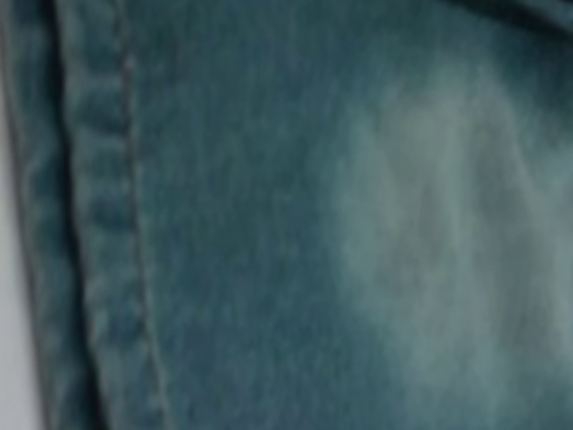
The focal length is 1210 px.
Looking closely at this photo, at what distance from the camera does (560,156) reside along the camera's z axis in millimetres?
366

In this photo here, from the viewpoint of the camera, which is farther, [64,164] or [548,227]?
[548,227]

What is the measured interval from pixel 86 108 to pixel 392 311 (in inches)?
4.05

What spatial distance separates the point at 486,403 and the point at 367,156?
0.07 metres

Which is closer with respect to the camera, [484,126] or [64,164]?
[64,164]

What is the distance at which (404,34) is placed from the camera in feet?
1.01

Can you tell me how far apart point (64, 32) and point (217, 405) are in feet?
0.25

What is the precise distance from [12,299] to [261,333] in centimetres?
6.2

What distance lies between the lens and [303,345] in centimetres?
25.6

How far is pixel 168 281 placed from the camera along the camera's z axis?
0.737ft

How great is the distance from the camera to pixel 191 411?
0.740ft

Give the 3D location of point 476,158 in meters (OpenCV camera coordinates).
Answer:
(0.050, -0.015, 0.327)

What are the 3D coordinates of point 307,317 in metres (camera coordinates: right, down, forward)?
(0.004, 0.022, 0.259)

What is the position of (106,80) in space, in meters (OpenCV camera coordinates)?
(-0.033, -0.024, 0.218)

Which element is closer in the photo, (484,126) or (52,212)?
(52,212)

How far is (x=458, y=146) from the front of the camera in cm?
32.1

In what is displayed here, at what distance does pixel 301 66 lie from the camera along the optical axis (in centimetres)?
26.9

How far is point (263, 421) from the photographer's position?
242 mm

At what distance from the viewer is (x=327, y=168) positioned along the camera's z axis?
27.3 cm

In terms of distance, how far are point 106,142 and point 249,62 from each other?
0.162ft
